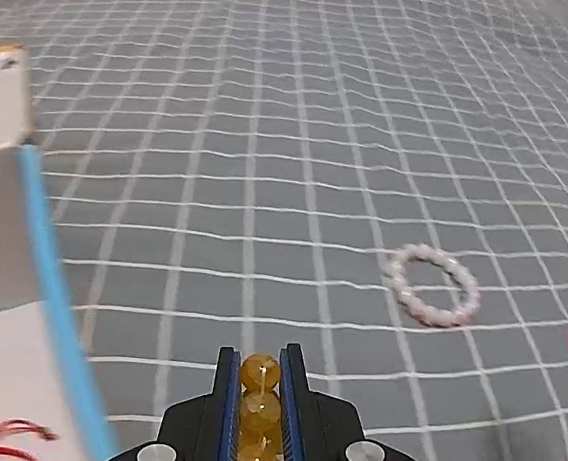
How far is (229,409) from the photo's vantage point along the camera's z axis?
0.296ft

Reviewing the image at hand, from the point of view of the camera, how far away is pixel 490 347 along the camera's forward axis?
301 millimetres

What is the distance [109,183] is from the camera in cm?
38.6

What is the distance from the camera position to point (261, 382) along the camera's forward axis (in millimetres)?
115

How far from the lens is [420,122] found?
53.3 centimetres

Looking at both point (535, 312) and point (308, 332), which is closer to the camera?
point (308, 332)

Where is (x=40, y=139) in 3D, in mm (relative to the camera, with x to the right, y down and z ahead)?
(-236, -91, 430)

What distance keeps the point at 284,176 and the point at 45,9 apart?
59.3cm

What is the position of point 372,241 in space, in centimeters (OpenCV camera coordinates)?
(6.7, 0.8, 36.9)

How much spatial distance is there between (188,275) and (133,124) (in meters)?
0.214

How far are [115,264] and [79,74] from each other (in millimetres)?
338

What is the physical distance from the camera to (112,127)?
45.3 centimetres

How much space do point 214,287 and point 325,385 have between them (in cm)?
9.7

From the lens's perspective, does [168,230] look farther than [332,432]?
Yes

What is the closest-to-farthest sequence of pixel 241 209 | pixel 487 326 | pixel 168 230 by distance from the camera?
pixel 487 326
pixel 168 230
pixel 241 209

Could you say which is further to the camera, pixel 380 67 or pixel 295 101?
pixel 380 67

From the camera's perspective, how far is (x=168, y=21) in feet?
2.238

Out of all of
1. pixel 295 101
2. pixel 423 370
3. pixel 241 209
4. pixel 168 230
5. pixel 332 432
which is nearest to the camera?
pixel 332 432

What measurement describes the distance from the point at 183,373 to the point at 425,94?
48.0 cm

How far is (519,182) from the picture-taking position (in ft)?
1.543

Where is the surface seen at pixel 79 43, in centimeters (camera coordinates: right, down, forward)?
(-28.4, -26.6, 60.7)

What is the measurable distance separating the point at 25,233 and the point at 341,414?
224 mm

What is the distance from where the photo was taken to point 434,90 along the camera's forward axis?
23.91 inches
